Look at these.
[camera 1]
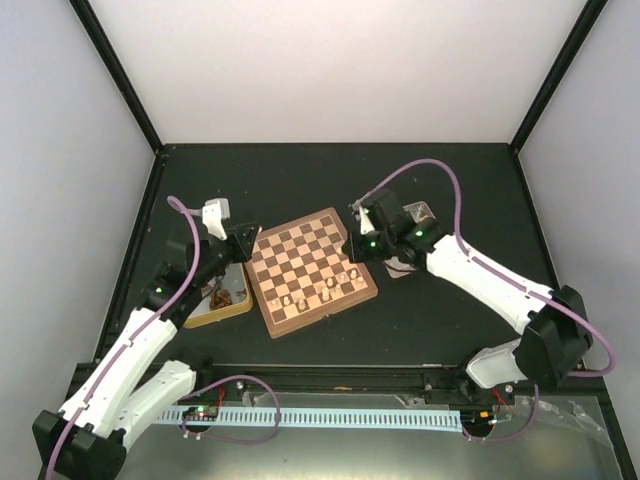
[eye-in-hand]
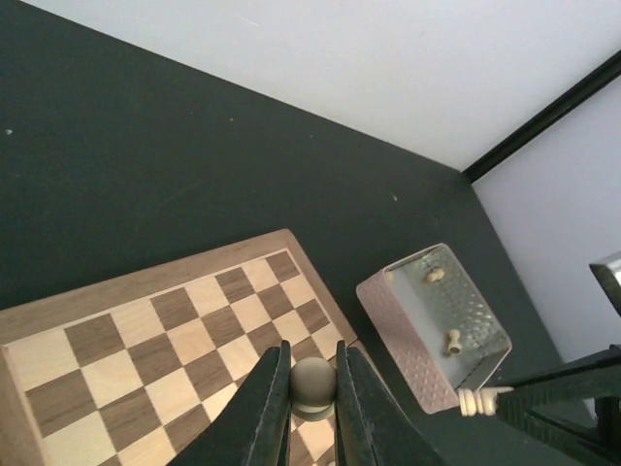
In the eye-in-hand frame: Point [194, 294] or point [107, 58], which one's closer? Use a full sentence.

Of point [107, 58] and point [194, 294], nearest the camera position is point [194, 294].

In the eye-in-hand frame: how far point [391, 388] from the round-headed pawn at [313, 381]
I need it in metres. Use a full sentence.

The direct distance between point [391, 388] and the round-headed pawn at [313, 381] works out to 0.375 m.

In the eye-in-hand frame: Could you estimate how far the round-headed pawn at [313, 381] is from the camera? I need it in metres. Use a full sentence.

The camera sees the round-headed pawn at [313, 381] at a depth of 0.086 m.

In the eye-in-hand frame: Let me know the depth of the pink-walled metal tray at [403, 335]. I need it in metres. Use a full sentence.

From the lens, the pink-walled metal tray at [403, 335] is about 0.432 m away.

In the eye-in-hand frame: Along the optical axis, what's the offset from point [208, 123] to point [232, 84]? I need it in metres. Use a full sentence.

The depth offset of point [232, 84] relative to point [208, 123] is 0.078 m.

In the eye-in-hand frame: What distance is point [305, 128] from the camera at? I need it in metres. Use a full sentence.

Relative to the camera, point [305, 128] sits at a depth of 0.609 m.

